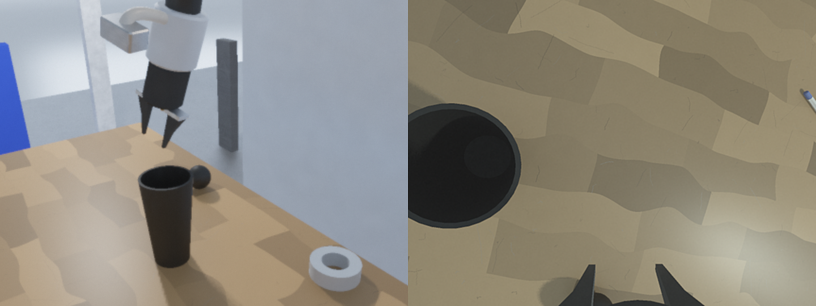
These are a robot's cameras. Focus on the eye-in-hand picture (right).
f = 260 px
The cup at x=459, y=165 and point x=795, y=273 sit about 45 cm from each other.
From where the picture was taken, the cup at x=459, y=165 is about 22 cm away.
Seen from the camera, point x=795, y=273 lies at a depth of 37 cm.
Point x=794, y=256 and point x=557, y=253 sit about 34 cm from each other.
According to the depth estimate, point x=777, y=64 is 35 cm from the camera.
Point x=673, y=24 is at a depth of 30 cm.
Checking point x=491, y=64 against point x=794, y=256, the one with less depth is point x=491, y=64.
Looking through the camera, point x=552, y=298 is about 26 cm away.
